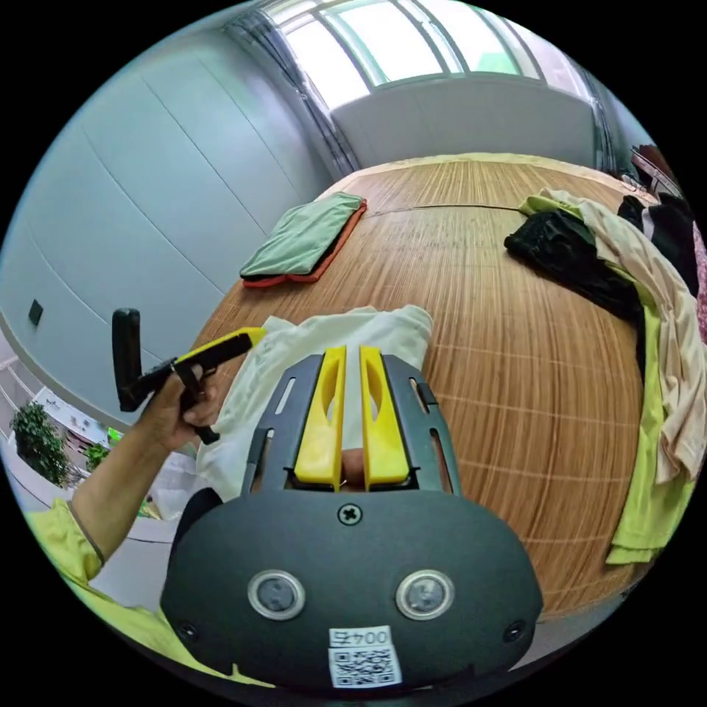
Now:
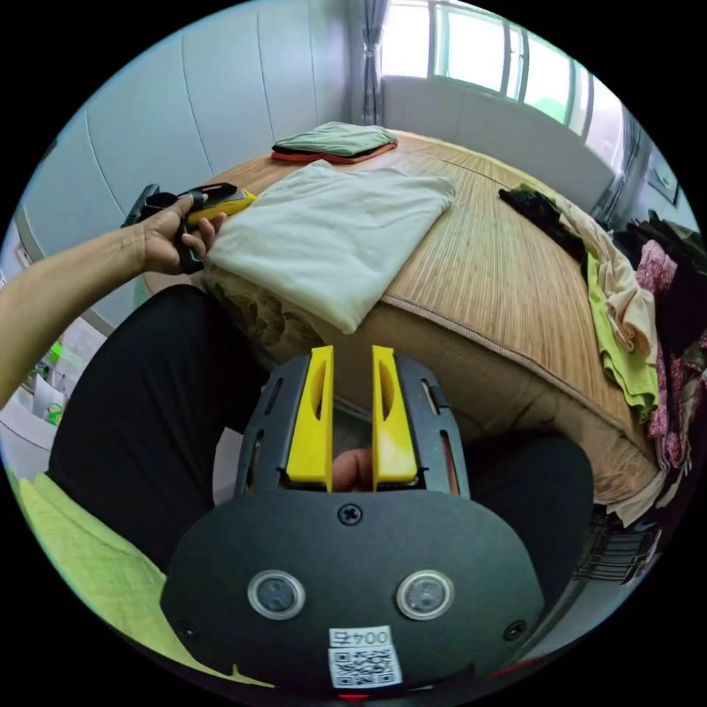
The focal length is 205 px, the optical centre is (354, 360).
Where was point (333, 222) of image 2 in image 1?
hidden
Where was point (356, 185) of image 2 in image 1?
hidden
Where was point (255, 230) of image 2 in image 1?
[229, 472]
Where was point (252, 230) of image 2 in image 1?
[228, 472]
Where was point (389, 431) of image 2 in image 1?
moved
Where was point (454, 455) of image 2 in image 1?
on the gripper
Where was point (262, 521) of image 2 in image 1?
on the gripper
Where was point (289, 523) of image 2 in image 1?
on the gripper
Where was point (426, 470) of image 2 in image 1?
on the gripper
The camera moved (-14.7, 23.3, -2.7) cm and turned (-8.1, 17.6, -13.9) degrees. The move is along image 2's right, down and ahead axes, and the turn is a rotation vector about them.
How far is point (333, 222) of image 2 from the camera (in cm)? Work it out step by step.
Match in image 1: hidden, so can't triangulate
Depth by eye ≈ 21.3 cm
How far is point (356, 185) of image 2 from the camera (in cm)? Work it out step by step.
Match in image 1: hidden, so can't triangulate
Depth by eye ≈ 25.6 cm
